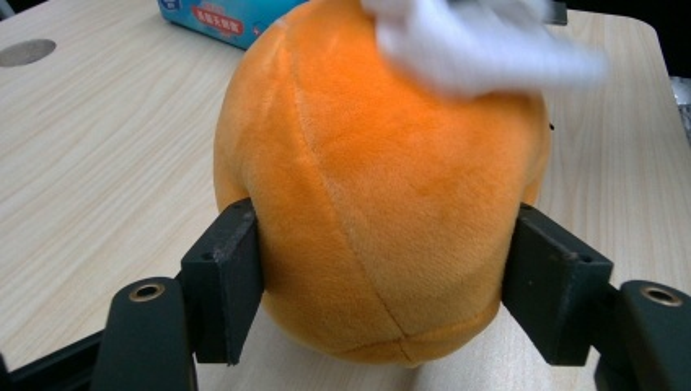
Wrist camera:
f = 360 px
Between pixel column 536, row 364 and pixel column 79, row 243, the more distant from the lens is pixel column 79, row 243.
Comparing how far pixel column 123, row 352 and pixel column 334, row 108 are from the camera, the farther is pixel column 334, row 108.
Looking through the camera, pixel column 281, row 237 is about 7.5 centimeters away.
Measured from the camera, the farther of pixel column 64, row 290 and pixel column 507, row 129 is pixel column 64, row 290.
Measured in 3D, the distance from pixel column 79, row 243 to pixel column 536, row 364 is 22.5 centimeters.
